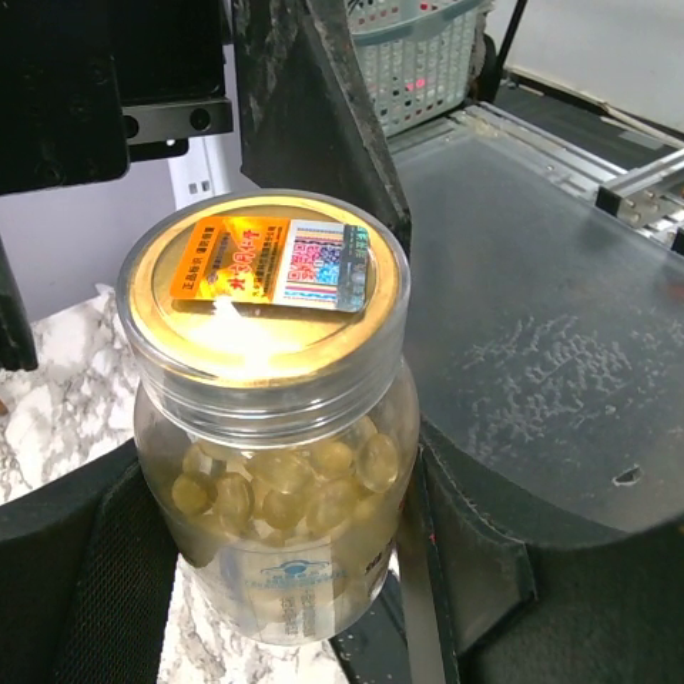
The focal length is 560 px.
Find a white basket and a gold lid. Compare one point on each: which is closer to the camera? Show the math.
White basket: pixel (413, 43), depth: about 79.4 cm
Gold lid: pixel (225, 342), depth: about 6.4 cm
Compare the depths: 6.4 < 79.4
Answer: gold lid
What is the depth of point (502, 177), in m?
0.749
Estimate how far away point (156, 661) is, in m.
0.107
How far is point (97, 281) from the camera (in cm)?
74.6
